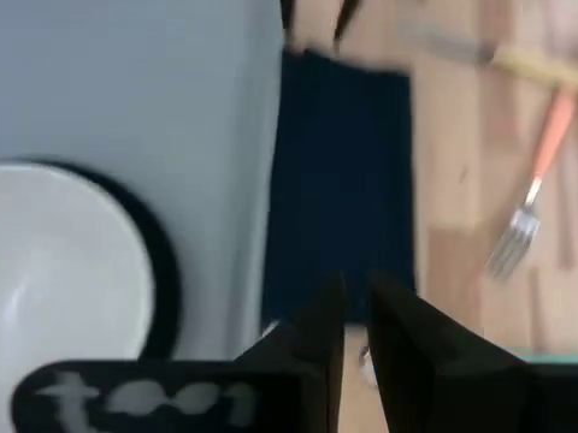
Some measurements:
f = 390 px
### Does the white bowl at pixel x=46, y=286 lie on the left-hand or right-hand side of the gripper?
left

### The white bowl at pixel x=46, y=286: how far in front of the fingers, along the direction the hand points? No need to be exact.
about 13 centimeters

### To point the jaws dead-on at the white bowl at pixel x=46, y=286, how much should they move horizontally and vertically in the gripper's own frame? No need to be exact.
left by 20 centimeters, down by 8 centimeters

